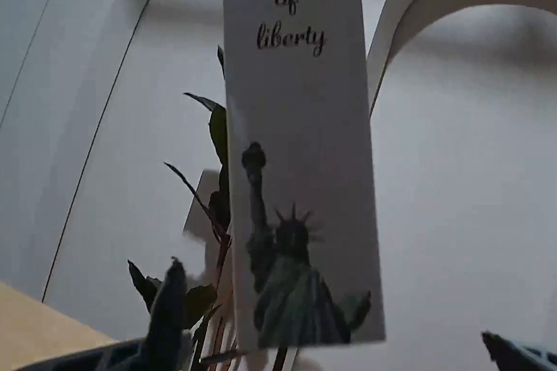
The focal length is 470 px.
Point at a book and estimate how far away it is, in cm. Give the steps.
Position in the image: (300, 65)
Edges: (225, 44), (363, 34)
Span in pixels = sqrt((363 - 225)**2 + (44 - 34)**2) = 138 px
Actual span ~ 4.0 cm
Depth = focal length * actual span / span in pixels = 470 * 4.0 / 138 = 13.6 cm
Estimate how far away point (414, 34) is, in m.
1.785
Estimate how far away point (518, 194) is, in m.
1.560
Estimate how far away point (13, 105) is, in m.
2.096
